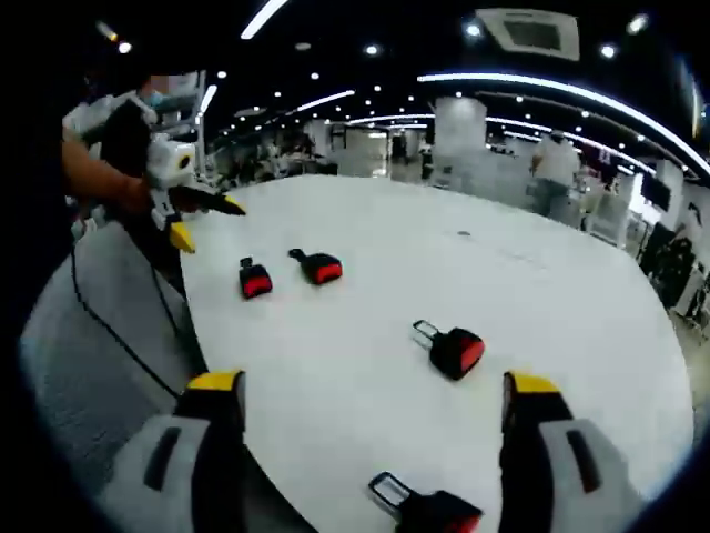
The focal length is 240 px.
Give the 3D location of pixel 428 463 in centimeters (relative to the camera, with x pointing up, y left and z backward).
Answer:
(-11.2, -3.9, -9.9)

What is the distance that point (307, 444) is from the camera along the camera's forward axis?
0.347 ft

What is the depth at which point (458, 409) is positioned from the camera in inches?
4.59

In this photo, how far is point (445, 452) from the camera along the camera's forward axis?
10.2 centimetres

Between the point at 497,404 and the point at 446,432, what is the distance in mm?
40

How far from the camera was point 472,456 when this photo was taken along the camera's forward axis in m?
0.098

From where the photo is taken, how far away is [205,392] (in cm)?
7.4

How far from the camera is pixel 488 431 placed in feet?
0.348

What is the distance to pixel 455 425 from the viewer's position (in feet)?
0.362

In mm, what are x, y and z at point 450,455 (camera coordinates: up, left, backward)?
(-110, -53, -100)

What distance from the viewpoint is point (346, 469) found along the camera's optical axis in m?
0.098

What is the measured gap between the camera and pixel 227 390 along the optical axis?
0.078 metres

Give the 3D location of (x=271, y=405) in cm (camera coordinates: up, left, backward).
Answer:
(-8.3, 5.7, -12.0)
